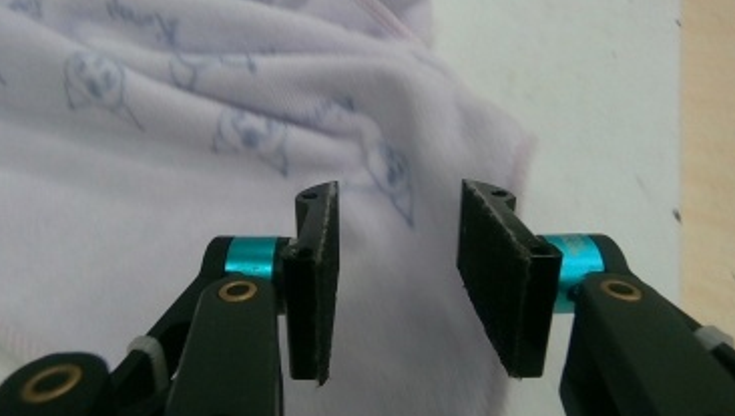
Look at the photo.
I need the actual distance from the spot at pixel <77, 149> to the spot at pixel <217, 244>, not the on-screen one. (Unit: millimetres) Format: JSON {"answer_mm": 106}
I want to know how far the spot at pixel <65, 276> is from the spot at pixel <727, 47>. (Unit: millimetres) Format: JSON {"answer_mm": 315}
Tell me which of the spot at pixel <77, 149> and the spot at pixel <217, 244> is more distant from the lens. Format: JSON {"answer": "spot at pixel <77, 149>"}
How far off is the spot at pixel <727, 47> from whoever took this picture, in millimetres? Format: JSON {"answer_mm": 235}
